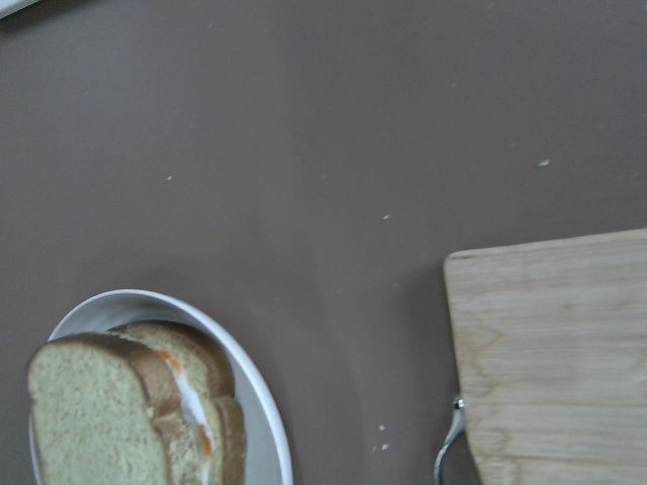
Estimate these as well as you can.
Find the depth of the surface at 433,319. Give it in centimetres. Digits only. 22.3
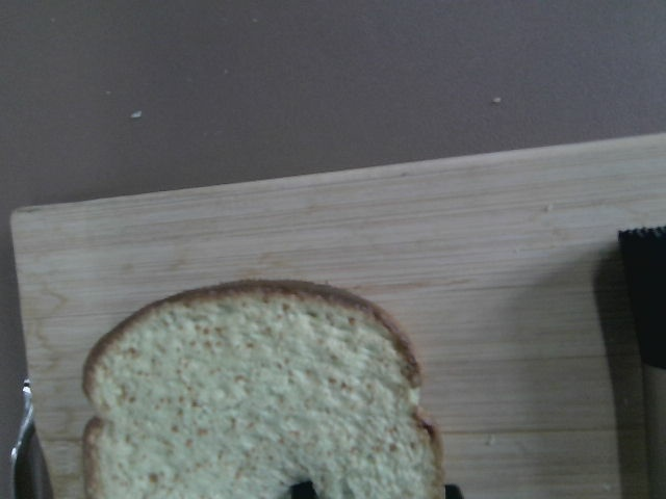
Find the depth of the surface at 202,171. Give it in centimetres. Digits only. 18.3
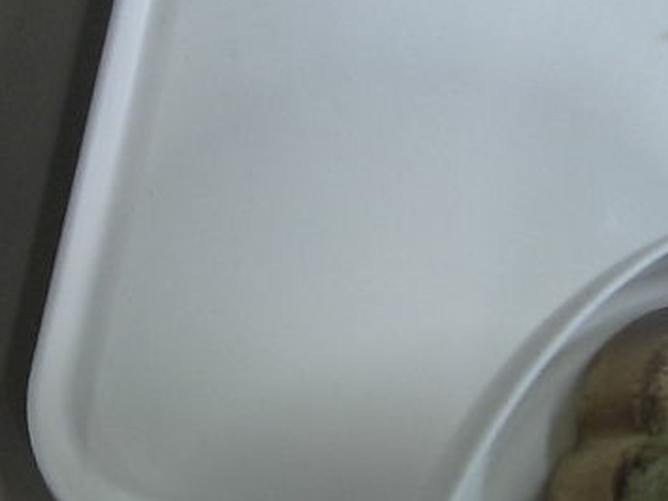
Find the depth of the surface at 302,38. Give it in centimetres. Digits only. 24.1
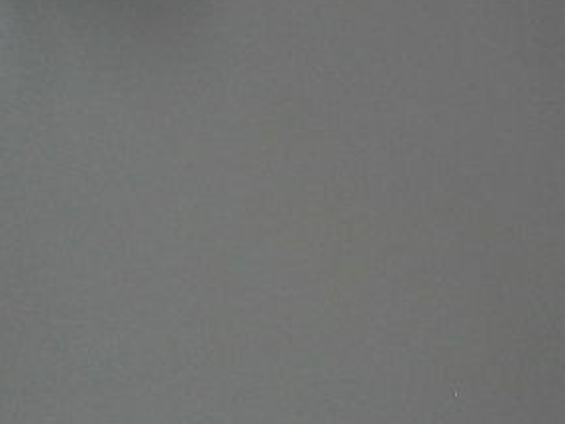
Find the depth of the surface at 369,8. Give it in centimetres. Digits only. 44.0
